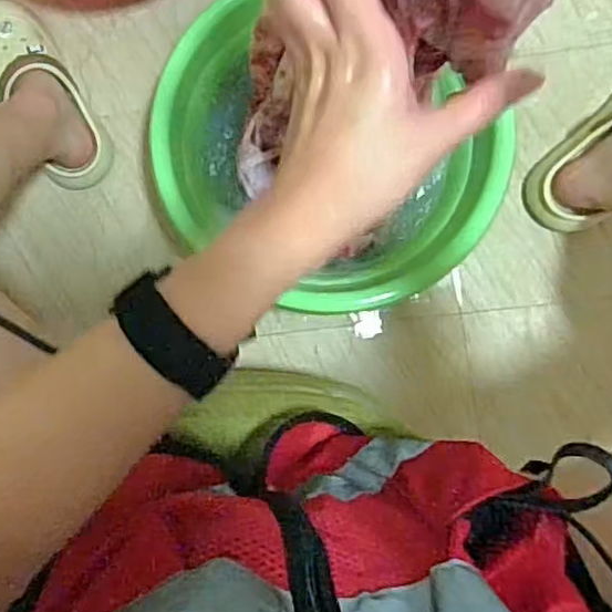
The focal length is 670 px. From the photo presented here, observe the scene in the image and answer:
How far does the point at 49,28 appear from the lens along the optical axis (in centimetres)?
77.1

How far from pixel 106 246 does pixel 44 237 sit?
0.078m

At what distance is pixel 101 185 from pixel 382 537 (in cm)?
56.5

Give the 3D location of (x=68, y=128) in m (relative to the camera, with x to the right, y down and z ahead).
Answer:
(-0.271, -0.202, 0.714)

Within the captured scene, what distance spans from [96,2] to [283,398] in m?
0.552

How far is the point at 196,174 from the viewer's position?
73.0 centimetres

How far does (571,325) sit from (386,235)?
24.1 centimetres

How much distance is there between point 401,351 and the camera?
0.818 metres

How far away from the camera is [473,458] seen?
44.5 cm

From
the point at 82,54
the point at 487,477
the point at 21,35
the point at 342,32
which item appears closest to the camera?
the point at 342,32

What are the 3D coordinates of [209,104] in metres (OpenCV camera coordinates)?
(-0.110, -0.231, 0.735)

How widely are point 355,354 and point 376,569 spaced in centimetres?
45.9

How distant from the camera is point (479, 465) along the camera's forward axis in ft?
1.435

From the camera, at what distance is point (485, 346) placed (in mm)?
825

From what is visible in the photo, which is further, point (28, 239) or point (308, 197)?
point (28, 239)

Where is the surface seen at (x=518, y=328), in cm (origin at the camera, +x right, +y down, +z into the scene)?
(24.1, 2.2, 82.8)

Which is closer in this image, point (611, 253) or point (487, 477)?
point (487, 477)

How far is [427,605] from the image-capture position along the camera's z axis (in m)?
0.331

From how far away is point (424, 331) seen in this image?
818 millimetres

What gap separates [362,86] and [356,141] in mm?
23

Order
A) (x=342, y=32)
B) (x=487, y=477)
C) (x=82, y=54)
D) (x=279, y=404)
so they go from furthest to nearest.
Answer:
(x=82, y=54), (x=279, y=404), (x=487, y=477), (x=342, y=32)

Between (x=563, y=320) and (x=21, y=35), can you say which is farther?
(x=563, y=320)

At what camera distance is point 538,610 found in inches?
14.51
